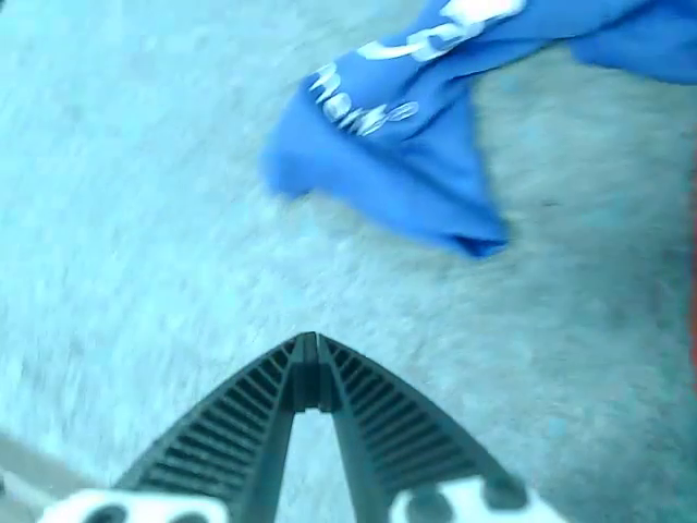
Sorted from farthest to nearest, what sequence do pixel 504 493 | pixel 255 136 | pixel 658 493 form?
1. pixel 255 136
2. pixel 658 493
3. pixel 504 493

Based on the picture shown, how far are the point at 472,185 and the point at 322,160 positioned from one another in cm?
8.0

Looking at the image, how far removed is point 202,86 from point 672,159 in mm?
275

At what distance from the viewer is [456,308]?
0.264 m

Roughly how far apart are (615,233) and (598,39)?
98 mm

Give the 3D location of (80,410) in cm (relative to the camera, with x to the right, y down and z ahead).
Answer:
(-17.4, 9.7, 32.2)

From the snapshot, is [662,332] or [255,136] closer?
[662,332]

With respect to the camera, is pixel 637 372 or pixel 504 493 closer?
pixel 504 493

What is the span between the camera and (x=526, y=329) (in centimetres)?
25.3

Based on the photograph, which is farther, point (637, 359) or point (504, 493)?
point (637, 359)

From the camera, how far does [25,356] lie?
338mm

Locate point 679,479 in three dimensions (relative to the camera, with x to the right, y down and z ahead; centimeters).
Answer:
(15.6, 10.2, 22.9)

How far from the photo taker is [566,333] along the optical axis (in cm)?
24.9

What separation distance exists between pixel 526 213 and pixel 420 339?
0.087 m

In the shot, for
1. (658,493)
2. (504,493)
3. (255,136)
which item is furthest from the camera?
(255,136)

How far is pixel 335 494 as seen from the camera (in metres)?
0.272

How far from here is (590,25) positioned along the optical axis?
9.25 inches

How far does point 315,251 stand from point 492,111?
0.412ft

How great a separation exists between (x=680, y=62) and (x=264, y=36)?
0.232 m

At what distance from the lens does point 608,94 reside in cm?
25.4

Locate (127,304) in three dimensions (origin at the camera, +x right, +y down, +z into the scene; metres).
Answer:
(-0.143, 0.027, 0.321)

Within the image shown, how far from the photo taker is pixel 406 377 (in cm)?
26.8

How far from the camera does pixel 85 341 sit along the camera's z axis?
32.6cm
